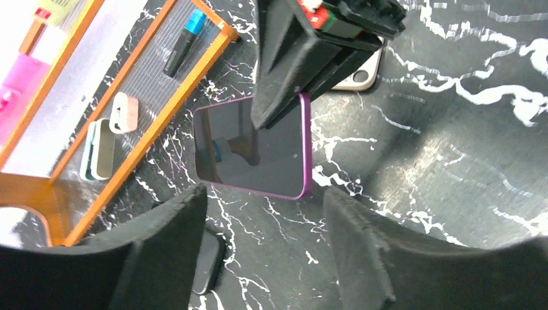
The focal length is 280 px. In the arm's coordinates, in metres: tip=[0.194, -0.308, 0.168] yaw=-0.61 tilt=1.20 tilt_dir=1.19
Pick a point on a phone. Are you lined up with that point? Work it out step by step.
Phone: at (252, 159)
Going straight down, the gripper lands at: (290, 197)
Gap right in the image ~ -0.035 m
Gap up in the image ~ 0.031 m
Image right, in the arm's axes = (cos(yaw), sin(yaw)) = (cos(-0.61), sin(-0.61)) = (0.820, -0.573)
Image up, in the arm's axes = (-sin(yaw), cos(yaw)) = (0.573, 0.820)
Move = gap right * image right + gap up * image up = -0.035 * (0.820, -0.573) + 0.031 * (0.573, 0.820) = (-0.011, 0.045) m
Goal = tip + move = (0.194, -0.308) + (-0.011, 0.045) = (0.183, -0.263) m
Length of the move = sqrt((-0.011)**2 + 0.045**2) = 0.046 m
Lined up (within 0.02 m)? 0.046 >= 0.02, so no
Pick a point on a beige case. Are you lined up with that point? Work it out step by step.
Beige case: at (358, 82)
Going straight down, the gripper lands at: (290, 197)
Gap right in the image ~ 0.027 m
Gap up in the image ~ 0.129 m
Image right, in the arm's axes = (cos(yaw), sin(yaw)) = (cos(-0.61), sin(-0.61)) = (0.820, -0.573)
Image up, in the arm's axes = (-sin(yaw), cos(yaw)) = (0.573, 0.820)
Move = gap right * image right + gap up * image up = 0.027 * (0.820, -0.573) + 0.129 * (0.573, 0.820) = (0.096, 0.090) m
Goal = tip + move = (0.194, -0.308) + (0.096, 0.090) = (0.290, -0.218) m
Length of the move = sqrt(0.096**2 + 0.090**2) = 0.132 m
Lined up (within 0.02 m)? 0.132 >= 0.02, so no
